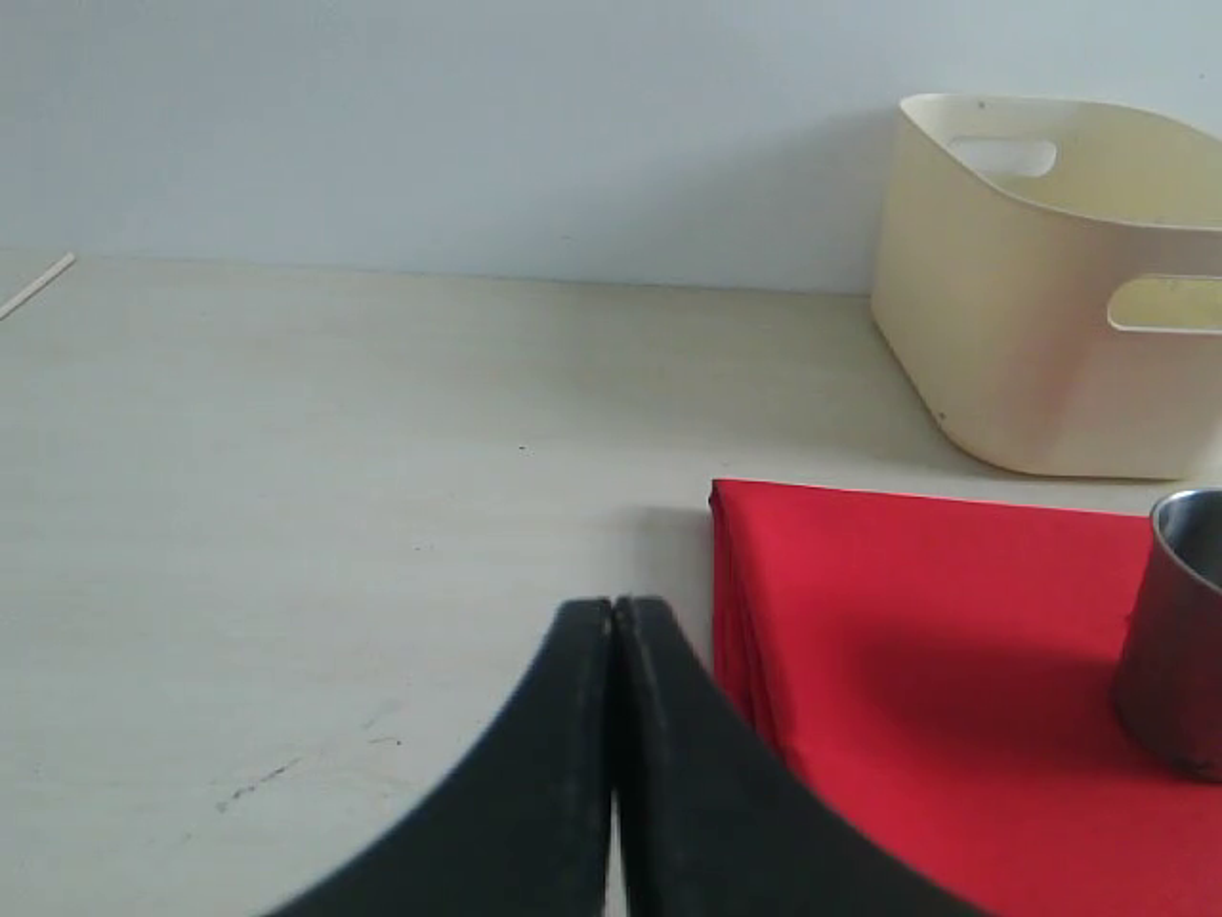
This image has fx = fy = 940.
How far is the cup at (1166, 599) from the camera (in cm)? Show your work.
Real span ≈ 8.6 cm
Endpoints: (1166, 499), (1166, 761)
Span in the image = 761 - 499 = 262 px
Depth = focal length * real span / span in the image = 940 * 8.6 / 262 = 30.9 cm
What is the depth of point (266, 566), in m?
0.407
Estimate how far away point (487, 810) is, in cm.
7.1
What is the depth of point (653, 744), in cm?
8.2
